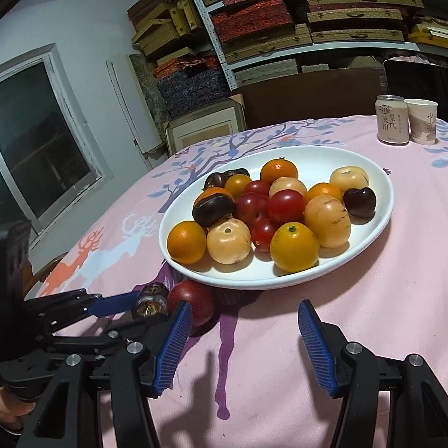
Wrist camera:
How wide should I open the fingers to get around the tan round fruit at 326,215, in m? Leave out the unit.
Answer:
0.042
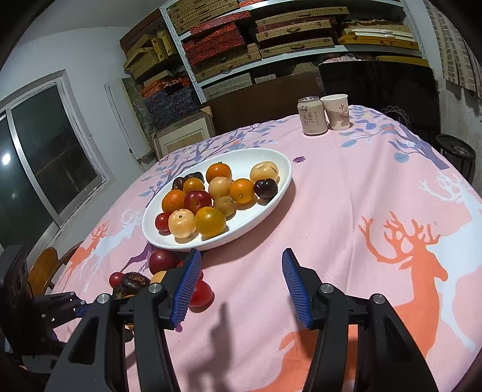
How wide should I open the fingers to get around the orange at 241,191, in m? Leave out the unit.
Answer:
0.032
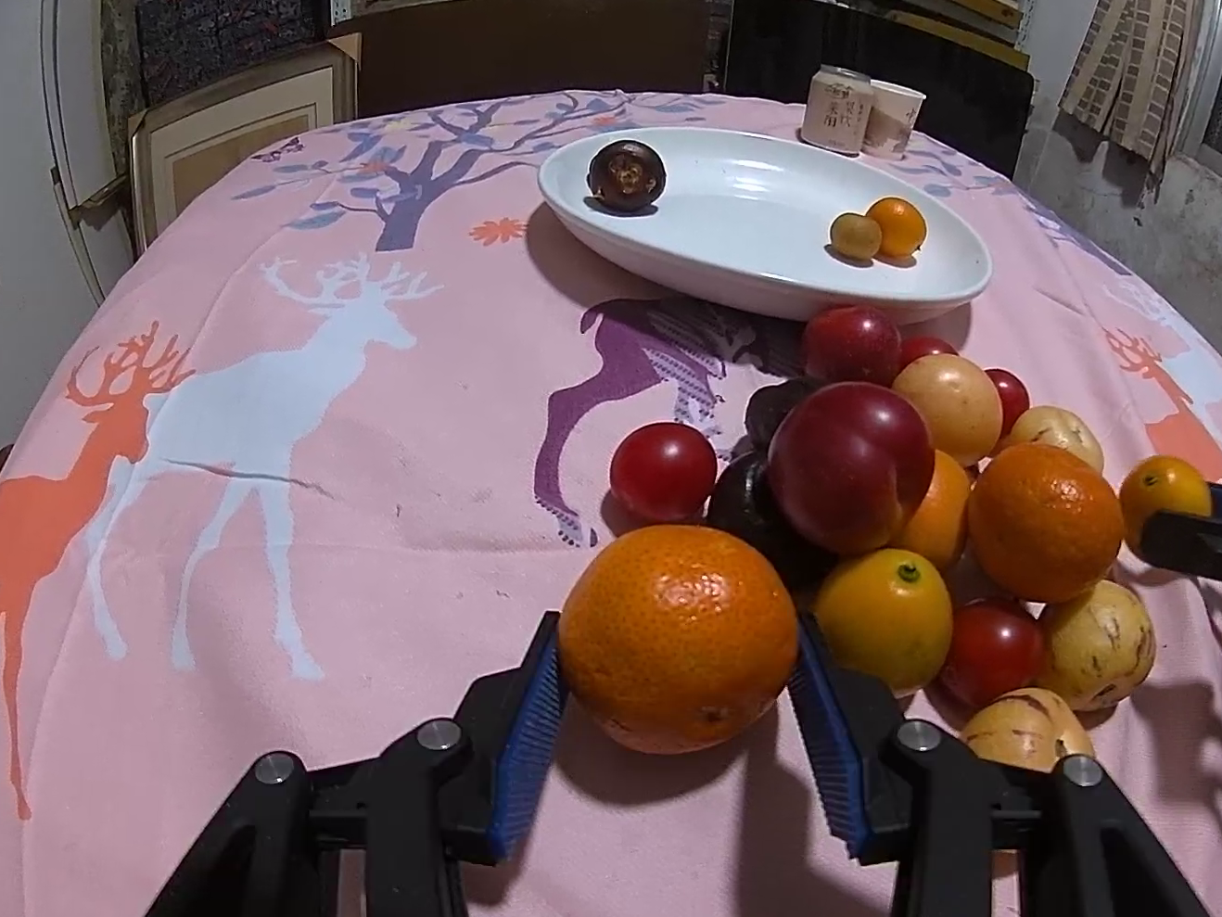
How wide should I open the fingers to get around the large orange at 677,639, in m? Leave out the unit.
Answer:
0.043
